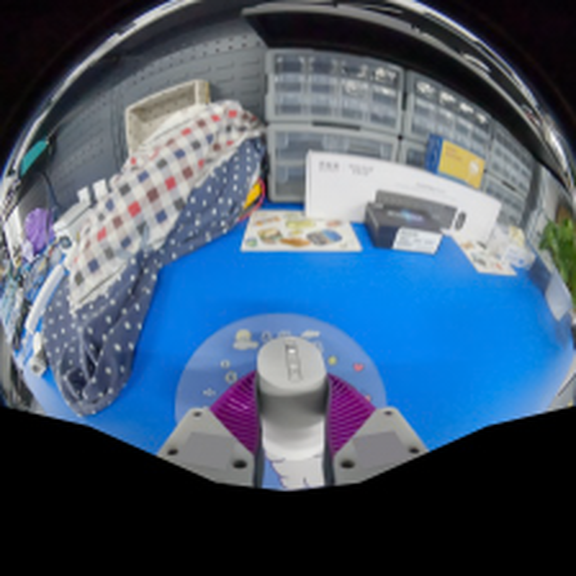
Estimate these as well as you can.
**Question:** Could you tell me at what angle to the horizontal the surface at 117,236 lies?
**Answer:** 71 degrees

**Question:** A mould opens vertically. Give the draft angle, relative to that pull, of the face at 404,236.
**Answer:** 3 degrees

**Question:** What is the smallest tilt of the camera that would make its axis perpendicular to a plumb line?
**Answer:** 45 degrees

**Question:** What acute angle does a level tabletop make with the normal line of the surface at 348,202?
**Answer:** 2 degrees

